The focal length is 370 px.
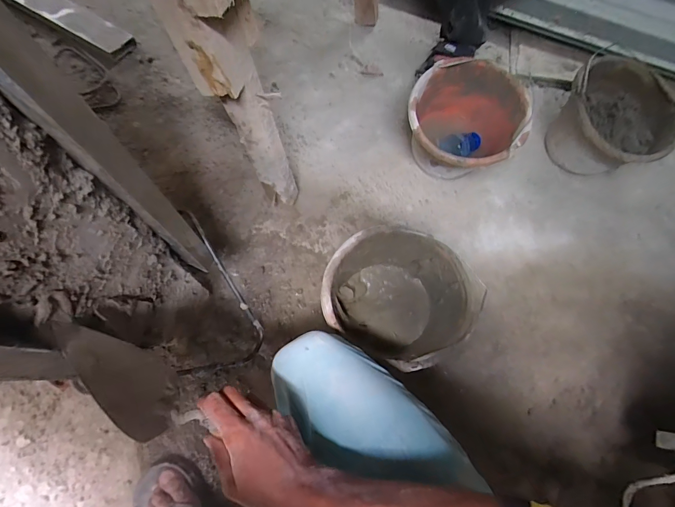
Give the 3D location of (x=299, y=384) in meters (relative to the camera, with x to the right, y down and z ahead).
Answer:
(-0.047, 0.160, 0.450)

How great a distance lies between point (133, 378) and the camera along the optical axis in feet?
1.16

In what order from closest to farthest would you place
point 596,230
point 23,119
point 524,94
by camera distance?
point 23,119
point 524,94
point 596,230

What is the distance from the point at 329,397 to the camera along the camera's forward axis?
437 millimetres

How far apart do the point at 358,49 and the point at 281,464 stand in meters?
0.92

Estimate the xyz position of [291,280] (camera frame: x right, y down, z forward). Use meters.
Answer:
(-0.093, 0.055, 0.737)

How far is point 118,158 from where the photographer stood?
300 millimetres

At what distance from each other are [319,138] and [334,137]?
0.04 m

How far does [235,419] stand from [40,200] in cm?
24.6

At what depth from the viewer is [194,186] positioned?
78.6 cm

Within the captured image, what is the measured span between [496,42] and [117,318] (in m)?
1.02

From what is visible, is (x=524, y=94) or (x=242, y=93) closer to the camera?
(x=242, y=93)

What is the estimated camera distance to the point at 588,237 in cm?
80.4

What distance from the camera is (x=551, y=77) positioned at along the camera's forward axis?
87.8 centimetres

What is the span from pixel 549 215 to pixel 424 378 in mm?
462

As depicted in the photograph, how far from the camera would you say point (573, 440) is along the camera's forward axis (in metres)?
0.68

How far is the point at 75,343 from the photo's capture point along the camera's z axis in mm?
331

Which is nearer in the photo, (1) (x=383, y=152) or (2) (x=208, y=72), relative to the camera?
(2) (x=208, y=72)

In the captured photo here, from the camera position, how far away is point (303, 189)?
0.79 metres

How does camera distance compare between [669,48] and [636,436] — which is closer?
[636,436]

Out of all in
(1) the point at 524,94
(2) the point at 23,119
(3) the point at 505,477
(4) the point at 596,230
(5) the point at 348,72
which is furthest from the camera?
(5) the point at 348,72

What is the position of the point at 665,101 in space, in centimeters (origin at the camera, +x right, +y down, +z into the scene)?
(61.1, -28.3, 68.3)

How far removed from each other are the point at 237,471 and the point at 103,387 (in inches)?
5.69
